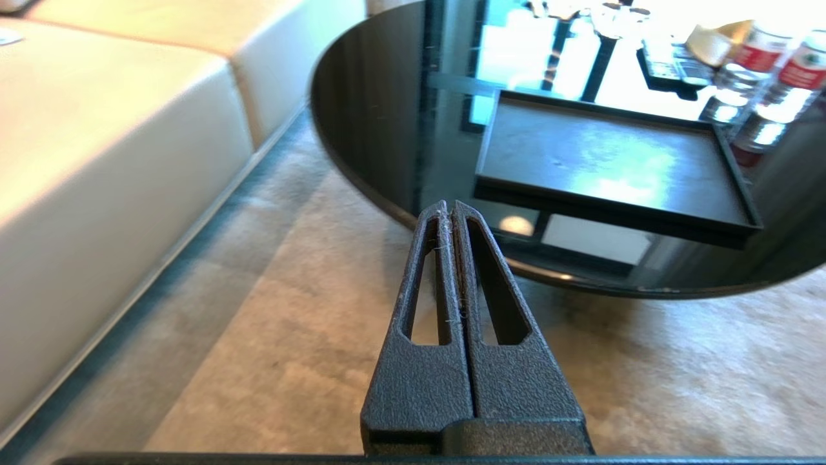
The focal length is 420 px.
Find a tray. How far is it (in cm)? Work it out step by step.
Location: (626, 168)
Edge pixels: (484, 138), (747, 190)
Size in pixels = sqrt((747 - 484)**2 + (190 - 138)**2) = 268 px
True size ~ 36.1 cm
Distance = focal length * true size / size in pixels = 420 * 36.1 / 268 = 56.6 cm
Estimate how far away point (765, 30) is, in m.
0.68
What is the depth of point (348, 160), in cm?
58.7
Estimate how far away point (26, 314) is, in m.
0.58
